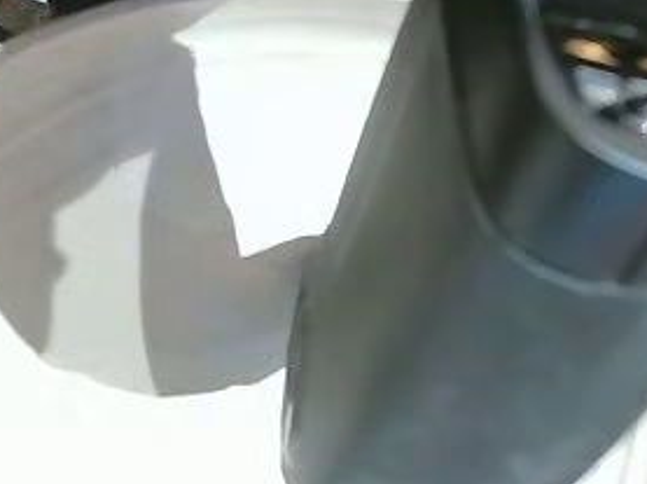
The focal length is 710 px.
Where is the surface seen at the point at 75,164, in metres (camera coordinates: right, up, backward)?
(-0.044, 0.013, -0.124)

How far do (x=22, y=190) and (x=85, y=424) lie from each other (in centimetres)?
5.0

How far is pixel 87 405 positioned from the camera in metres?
0.144

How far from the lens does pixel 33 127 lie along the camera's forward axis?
0.388 feet

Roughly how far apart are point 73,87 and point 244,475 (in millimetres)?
85

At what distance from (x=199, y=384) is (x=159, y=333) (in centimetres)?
1.4

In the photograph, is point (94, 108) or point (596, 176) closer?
point (596, 176)

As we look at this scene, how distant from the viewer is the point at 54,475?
14.2cm

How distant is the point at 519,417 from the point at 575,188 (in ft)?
0.080

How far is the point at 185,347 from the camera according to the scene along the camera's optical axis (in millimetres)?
145

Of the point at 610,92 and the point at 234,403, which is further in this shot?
the point at 234,403

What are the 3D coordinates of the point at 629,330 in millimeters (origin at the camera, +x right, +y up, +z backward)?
(21, -6, -52)

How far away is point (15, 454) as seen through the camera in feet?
0.462

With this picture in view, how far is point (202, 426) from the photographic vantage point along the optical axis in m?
0.149

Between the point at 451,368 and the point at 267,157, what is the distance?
0.251 ft

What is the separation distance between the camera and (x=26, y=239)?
0.129m

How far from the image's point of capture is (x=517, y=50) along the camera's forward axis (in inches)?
1.74

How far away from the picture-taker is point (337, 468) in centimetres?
7.7

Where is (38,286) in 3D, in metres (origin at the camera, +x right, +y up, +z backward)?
(-0.055, -0.009, -0.135)

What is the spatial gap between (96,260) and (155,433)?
3.8 centimetres

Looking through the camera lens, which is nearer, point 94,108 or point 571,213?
point 571,213
